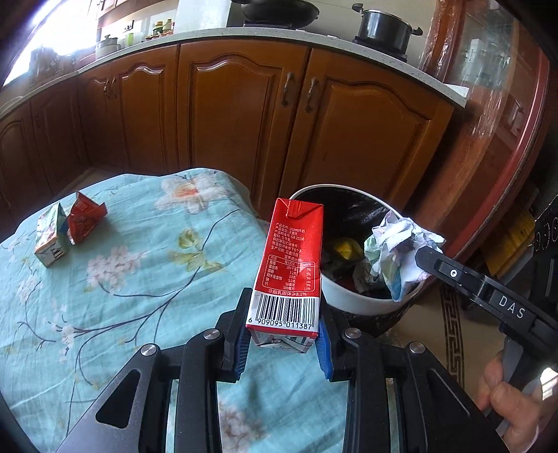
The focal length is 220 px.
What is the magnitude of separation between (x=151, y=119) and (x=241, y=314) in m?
0.939

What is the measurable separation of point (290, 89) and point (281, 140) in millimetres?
172

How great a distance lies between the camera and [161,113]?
0.643 metres

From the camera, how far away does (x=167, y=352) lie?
0.068 m

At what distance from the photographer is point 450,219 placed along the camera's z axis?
484mm

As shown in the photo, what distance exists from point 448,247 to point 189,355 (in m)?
0.598

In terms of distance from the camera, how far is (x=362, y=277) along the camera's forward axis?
302 millimetres

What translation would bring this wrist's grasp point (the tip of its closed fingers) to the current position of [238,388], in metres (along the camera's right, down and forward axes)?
(-0.034, 0.080, 0.003)

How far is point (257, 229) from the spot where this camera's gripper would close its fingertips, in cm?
13.8

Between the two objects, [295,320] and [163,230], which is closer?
[295,320]

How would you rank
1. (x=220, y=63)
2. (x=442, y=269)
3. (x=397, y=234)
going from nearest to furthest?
1. (x=442, y=269)
2. (x=397, y=234)
3. (x=220, y=63)

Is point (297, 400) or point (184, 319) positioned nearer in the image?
point (297, 400)

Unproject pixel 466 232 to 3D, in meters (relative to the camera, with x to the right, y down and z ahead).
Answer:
(0.430, -0.014, 0.367)

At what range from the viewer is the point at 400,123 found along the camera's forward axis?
488mm

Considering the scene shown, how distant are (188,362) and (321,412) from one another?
0.130 metres

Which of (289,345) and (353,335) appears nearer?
(353,335)

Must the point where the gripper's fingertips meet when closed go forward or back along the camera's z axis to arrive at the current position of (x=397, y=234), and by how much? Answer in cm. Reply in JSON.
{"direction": "forward", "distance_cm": 2.8}

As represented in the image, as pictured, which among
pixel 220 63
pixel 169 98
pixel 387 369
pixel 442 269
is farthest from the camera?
pixel 169 98

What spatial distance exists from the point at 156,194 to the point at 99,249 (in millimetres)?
112

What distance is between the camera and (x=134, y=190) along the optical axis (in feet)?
0.853

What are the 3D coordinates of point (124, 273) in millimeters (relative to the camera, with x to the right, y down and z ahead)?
(-164, 36, 178)

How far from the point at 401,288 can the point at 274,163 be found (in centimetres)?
62.8

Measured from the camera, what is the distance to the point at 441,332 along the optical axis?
718 mm

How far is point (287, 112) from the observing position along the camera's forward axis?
0.565 m

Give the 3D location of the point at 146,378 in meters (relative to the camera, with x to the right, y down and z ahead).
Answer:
(-0.045, 0.046, 0.049)

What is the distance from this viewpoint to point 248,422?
0.115 m

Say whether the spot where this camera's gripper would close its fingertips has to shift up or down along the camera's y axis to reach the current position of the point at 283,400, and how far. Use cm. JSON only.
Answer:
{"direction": "down", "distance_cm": 9.0}
